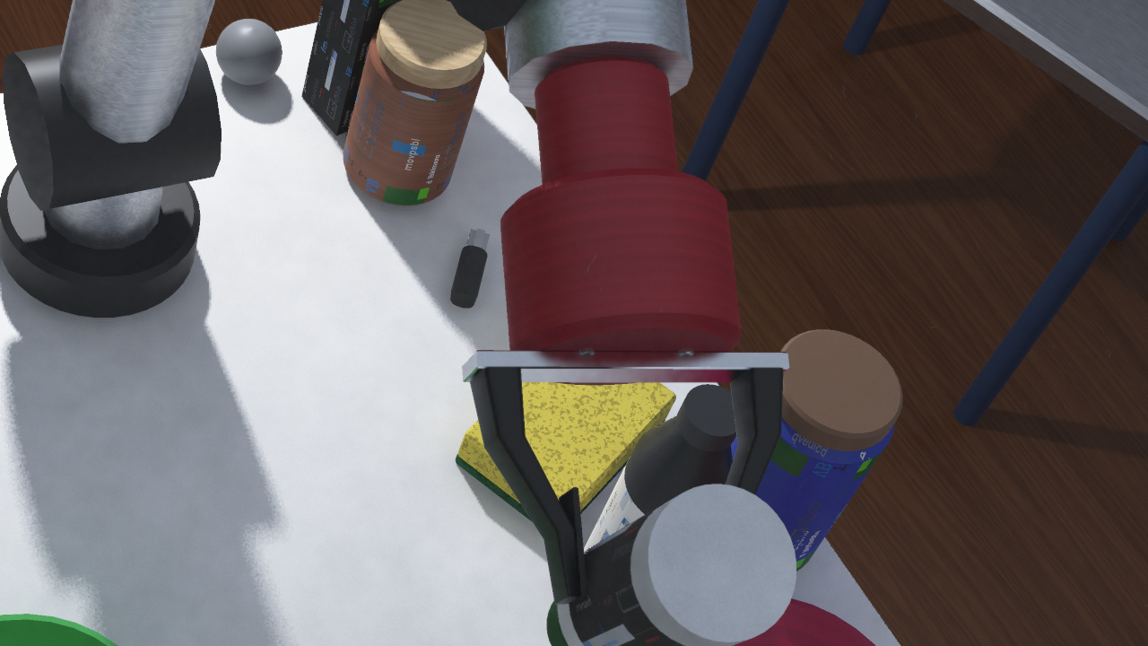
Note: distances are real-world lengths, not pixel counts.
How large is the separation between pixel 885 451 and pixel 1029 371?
0.738 feet

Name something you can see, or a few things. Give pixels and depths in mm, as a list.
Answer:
- ball (248, 51): 1181 mm
- plug (470, 269): 1149 mm

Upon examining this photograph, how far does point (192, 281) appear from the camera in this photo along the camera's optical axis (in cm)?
111.0

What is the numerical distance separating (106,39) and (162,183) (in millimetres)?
123

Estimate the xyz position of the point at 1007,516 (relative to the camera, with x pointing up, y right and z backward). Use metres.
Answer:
(-0.196, 0.439, -2.009)

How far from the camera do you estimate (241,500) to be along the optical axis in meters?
1.032

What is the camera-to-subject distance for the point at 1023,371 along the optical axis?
2.137 m

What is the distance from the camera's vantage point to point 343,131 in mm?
1204

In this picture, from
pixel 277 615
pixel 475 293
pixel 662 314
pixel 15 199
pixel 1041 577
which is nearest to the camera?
pixel 662 314

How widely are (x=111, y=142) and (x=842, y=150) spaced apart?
1.399 metres

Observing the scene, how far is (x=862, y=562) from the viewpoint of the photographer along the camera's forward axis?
192.7 centimetres

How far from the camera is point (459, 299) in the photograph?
114.2 centimetres

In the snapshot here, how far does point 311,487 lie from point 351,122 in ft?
0.774

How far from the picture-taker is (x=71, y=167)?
3.231 ft

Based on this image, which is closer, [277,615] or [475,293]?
[277,615]

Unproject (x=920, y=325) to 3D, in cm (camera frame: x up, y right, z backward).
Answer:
(-0.2, 37.4, -214.0)

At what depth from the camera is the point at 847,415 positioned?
986 millimetres

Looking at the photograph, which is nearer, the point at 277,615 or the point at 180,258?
the point at 277,615
